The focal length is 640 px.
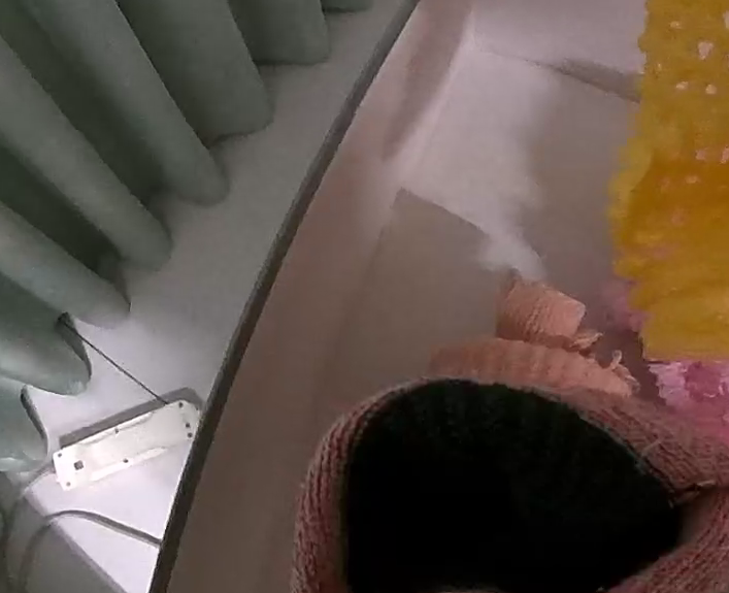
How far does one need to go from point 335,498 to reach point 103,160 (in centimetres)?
68.2

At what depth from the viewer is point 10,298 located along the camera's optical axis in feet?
2.12

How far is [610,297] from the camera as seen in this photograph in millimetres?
211

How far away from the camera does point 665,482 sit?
65 millimetres

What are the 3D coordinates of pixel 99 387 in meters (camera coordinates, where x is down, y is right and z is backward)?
(0.106, -0.353, -0.781)

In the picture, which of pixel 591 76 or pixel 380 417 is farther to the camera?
pixel 591 76

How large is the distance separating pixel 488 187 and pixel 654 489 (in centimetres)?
17.9

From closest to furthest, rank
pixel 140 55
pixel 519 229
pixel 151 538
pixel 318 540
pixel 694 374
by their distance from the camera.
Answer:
pixel 318 540 → pixel 694 374 → pixel 519 229 → pixel 140 55 → pixel 151 538

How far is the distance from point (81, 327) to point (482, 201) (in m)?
0.72

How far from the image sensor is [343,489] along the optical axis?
0.08 m

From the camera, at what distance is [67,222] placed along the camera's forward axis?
27.55 inches

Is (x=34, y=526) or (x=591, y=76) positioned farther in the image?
(x=34, y=526)

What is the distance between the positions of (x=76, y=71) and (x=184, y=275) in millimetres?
322

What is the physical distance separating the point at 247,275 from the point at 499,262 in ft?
2.02

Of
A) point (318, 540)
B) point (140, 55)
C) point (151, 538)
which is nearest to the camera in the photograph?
point (318, 540)

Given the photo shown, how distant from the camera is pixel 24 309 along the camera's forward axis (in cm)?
67.9

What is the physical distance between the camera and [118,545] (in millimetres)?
717

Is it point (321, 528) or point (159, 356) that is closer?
point (321, 528)

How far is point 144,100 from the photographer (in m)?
0.64

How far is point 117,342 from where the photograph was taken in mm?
796

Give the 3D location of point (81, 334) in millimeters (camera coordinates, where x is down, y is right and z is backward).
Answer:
(40, -388, -807)

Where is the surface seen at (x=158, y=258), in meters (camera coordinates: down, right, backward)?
(-0.054, -0.273, -0.808)

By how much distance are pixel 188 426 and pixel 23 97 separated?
422 millimetres
